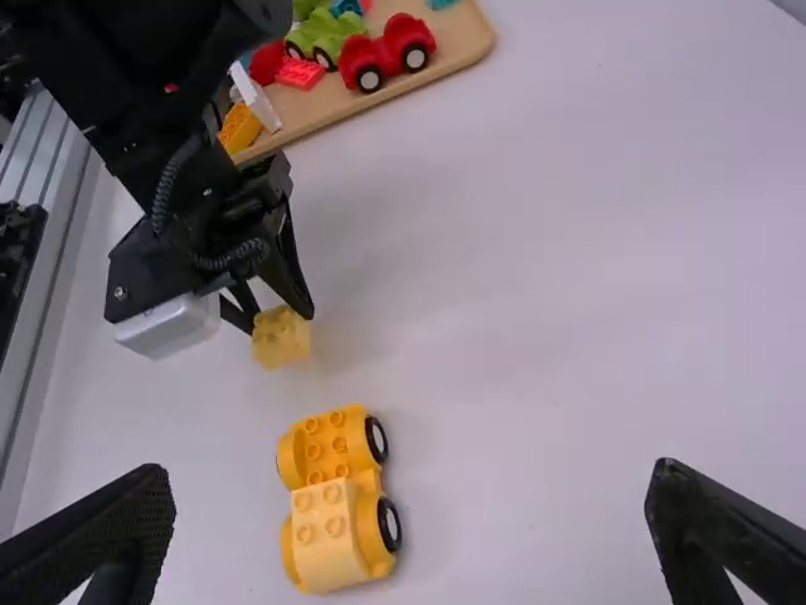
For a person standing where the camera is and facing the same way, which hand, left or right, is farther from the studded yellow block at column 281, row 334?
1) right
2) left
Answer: 1
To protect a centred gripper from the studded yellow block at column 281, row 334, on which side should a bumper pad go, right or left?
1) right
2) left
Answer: 2
